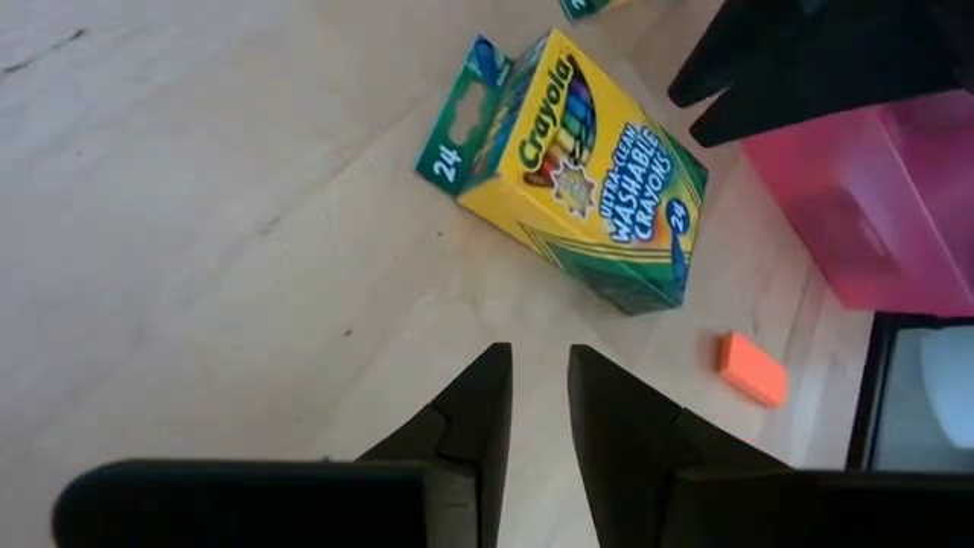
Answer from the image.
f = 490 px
Operator: How far to the side of the end effector does the box @ (576, 172) lie?
Robot: Right 20 millimetres
